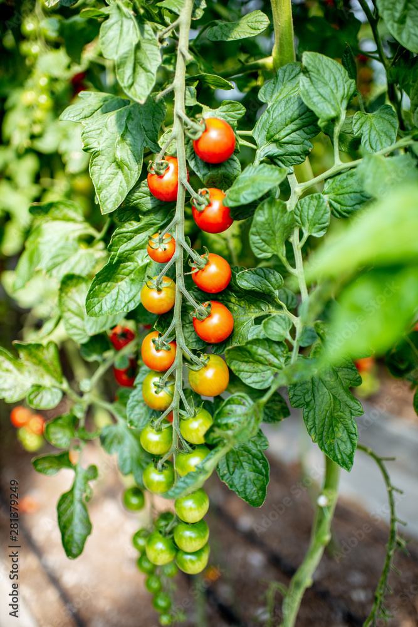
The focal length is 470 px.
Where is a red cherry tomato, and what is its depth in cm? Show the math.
Location: (215, 141)
Edge pixels: (207, 162), (224, 120)
Size in pixels = sqrt((224 - 207)^2 + (162 - 120)^2) = 45 px
Actual size: about 2.8 cm
Depth = focal length * actual size / size in pixels = 470 * 2.8 / 45 = 29.2 cm
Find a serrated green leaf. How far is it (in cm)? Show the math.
Location: (120, 148)
Edge pixels: (101, 212), (149, 98)
Size in pixels = sqrt((149 - 101)^2 + (212 - 98)^2) = 124 px
Actual size: about 8.5 cm
Depth = focal length * actual size / size in pixels = 470 * 8.5 / 124 = 32.2 cm
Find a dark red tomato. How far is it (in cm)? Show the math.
Location: (213, 214)
Edge pixels: (212, 232), (215, 187)
Size in pixels = sqrt((215 - 212)^2 + (232 - 187)^2) = 45 px
Actual size: about 2.9 cm
Depth = focal length * actual size / size in pixels = 470 * 2.9 / 45 = 30.3 cm
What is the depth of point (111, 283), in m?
0.331
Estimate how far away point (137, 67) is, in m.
0.276
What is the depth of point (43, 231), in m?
0.462
